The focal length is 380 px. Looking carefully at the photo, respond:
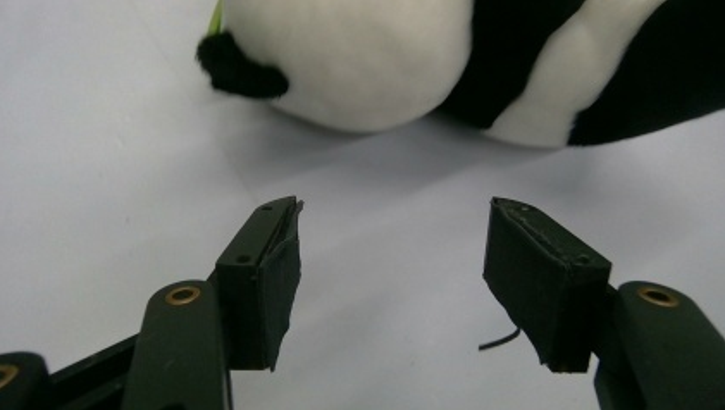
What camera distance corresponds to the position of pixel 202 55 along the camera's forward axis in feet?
0.49

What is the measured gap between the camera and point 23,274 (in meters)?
0.15

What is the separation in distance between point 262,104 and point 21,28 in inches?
5.88

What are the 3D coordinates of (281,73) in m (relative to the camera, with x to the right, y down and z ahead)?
(-0.033, -0.053, 0.150)

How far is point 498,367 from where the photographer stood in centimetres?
15.8

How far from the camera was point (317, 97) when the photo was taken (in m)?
0.15

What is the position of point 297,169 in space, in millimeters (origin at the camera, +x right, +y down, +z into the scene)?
(-34, -18, 194)

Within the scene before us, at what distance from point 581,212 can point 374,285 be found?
125mm

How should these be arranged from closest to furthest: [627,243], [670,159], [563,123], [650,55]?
[650,55], [563,123], [627,243], [670,159]

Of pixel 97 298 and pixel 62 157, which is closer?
pixel 97 298

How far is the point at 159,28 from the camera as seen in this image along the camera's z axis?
23.2 cm

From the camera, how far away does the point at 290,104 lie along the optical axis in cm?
16.5

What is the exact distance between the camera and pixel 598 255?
72mm

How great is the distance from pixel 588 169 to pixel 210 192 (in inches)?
8.38

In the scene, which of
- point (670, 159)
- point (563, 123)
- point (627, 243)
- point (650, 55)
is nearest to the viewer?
point (650, 55)

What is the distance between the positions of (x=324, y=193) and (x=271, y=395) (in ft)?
0.30

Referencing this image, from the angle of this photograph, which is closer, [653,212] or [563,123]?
[563,123]

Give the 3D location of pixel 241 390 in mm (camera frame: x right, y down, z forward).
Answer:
(-46, 70, 141)

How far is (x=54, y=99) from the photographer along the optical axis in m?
0.19

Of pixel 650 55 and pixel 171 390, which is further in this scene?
pixel 650 55

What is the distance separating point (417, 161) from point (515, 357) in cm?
10.8

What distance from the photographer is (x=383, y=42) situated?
0.13m

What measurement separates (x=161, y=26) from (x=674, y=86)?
269 millimetres
